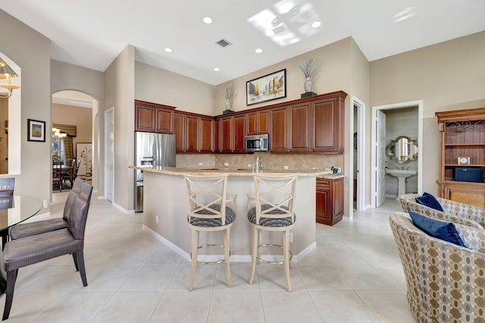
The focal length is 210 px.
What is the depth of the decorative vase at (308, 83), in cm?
441.8
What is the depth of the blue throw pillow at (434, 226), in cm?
141.6
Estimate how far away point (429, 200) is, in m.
2.12
